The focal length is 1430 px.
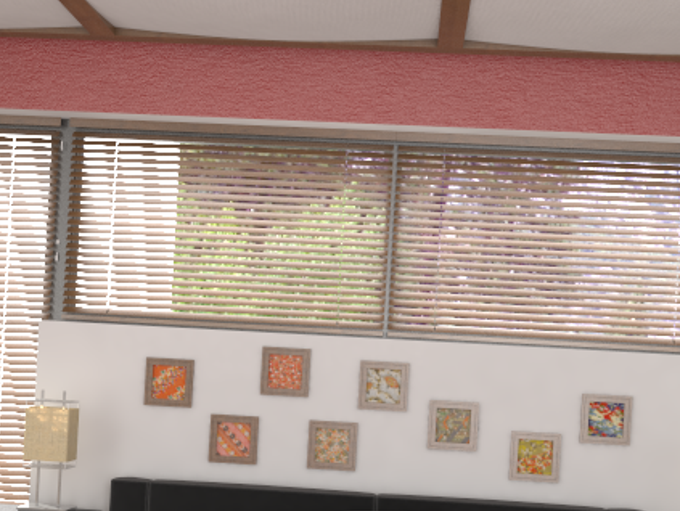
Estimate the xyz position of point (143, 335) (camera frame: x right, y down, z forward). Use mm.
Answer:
(-819, 332, 5922)

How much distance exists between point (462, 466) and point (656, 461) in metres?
0.78

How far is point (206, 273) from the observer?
6.23 metres

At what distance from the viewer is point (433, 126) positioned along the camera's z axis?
238 inches

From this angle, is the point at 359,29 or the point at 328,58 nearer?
the point at 359,29

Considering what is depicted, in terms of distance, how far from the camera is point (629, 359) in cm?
582

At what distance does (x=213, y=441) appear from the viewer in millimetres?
5864

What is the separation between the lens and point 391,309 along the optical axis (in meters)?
6.17

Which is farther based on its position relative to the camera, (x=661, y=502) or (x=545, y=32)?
(x=661, y=502)

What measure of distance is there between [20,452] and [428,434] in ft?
5.93

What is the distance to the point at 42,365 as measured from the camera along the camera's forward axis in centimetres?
593

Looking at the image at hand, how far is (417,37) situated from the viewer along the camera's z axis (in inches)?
225

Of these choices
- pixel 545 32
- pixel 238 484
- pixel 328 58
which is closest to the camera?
pixel 545 32

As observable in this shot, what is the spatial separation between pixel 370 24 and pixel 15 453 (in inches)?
96.8

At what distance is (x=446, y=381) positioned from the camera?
19.2ft

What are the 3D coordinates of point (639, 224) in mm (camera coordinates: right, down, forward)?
(1268, -128, 6142)

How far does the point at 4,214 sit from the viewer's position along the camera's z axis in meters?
6.34

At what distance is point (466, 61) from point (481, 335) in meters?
1.15

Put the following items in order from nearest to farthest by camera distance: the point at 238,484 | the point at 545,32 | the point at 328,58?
1. the point at 545,32
2. the point at 238,484
3. the point at 328,58

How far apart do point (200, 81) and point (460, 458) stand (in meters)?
1.93

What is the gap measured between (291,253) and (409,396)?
2.86ft

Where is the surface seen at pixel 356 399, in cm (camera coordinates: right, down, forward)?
(7, 59, 586)

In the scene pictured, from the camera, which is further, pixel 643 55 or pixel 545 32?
pixel 643 55
